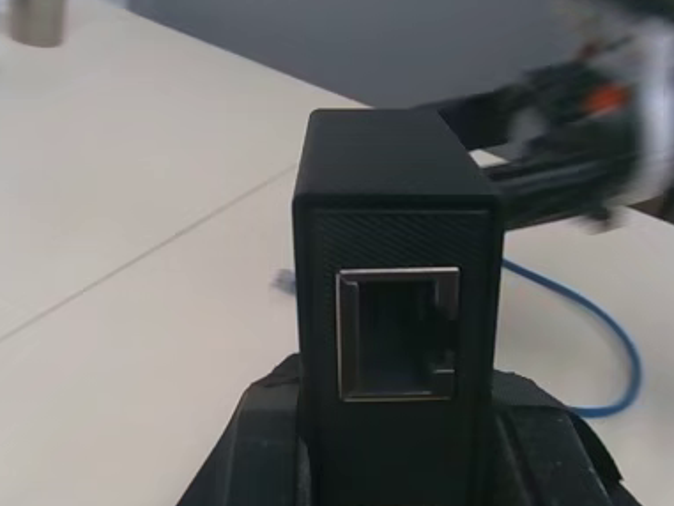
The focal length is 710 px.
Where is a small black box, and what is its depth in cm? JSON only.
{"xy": [397, 213], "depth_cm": 7.0}
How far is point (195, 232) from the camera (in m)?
0.438
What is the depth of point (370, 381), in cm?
7.4
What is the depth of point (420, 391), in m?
0.074
